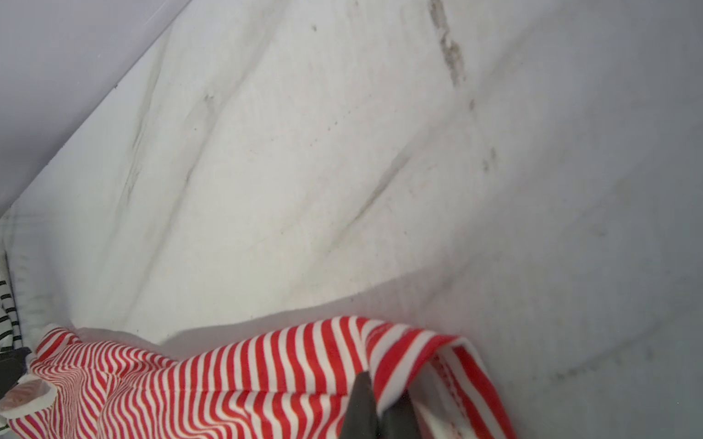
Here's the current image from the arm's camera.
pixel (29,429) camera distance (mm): 350
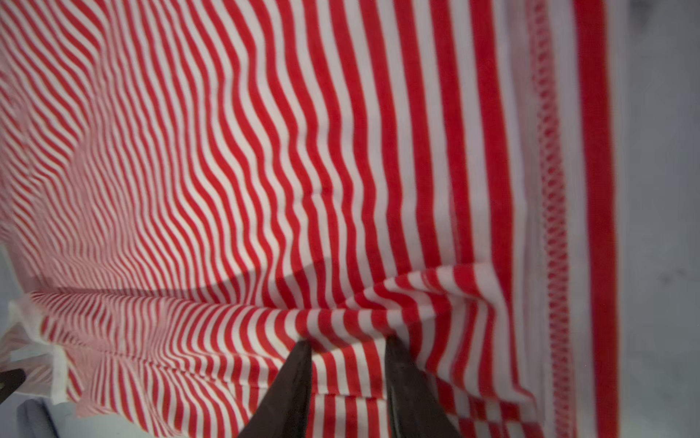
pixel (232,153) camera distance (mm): 110
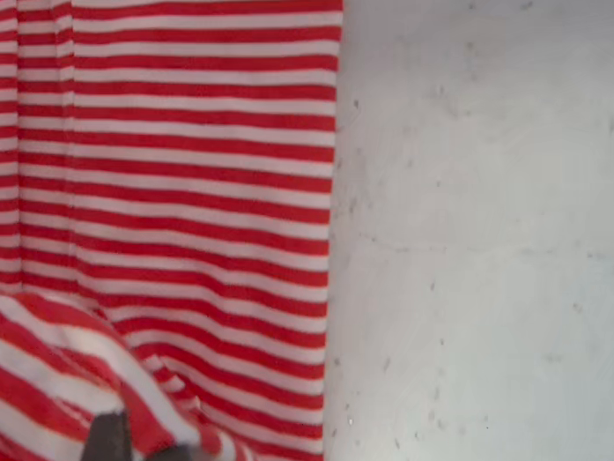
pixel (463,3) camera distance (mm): 197
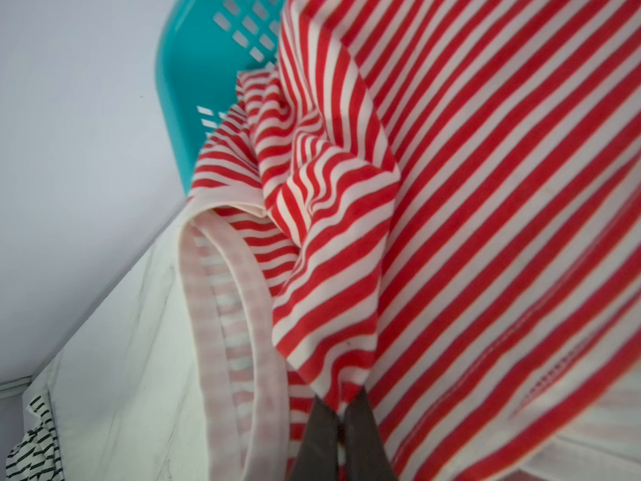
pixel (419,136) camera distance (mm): 115
